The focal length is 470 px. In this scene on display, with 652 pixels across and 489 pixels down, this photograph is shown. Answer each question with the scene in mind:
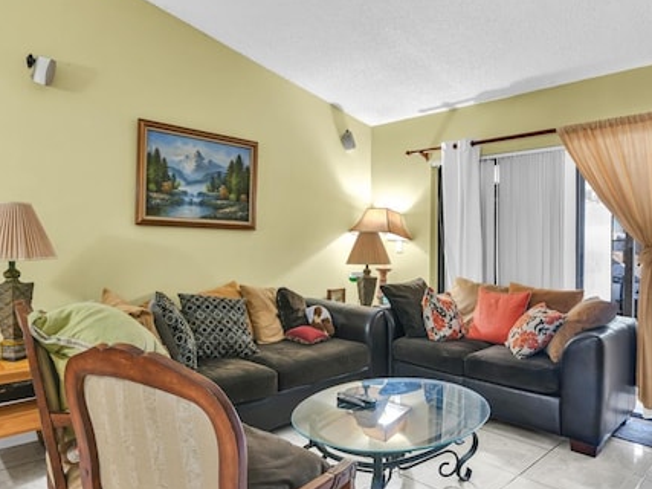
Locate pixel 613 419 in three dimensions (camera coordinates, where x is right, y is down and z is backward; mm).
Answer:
(1716, 1057, -2961)

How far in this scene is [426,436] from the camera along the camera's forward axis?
193cm

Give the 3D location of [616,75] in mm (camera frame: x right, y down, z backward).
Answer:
(2050, -1197, -3580)

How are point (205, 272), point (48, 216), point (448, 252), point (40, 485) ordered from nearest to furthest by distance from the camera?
point (40, 485)
point (48, 216)
point (205, 272)
point (448, 252)

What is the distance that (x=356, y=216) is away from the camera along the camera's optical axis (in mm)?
4917

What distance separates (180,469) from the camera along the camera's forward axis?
93 centimetres

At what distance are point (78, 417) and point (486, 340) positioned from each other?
10.1 feet

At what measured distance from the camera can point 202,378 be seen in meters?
0.83

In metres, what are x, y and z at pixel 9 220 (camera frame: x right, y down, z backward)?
(-1.58, -0.12, -2.25)

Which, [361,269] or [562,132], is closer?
[562,132]

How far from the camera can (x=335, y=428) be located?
6.54 feet

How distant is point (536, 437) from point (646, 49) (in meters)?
2.57

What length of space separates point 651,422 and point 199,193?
355cm

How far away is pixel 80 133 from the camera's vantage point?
2950mm

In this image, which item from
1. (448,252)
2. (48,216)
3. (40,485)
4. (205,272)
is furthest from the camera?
(448,252)

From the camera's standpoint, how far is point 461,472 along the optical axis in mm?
2505

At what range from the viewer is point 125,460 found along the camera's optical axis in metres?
1.03

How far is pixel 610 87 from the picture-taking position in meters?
3.60

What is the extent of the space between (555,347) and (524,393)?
13.3 inches

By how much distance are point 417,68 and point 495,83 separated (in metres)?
0.65

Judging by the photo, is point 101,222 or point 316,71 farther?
point 316,71

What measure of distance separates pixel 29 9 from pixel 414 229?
3.52 metres

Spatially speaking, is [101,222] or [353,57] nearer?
[101,222]
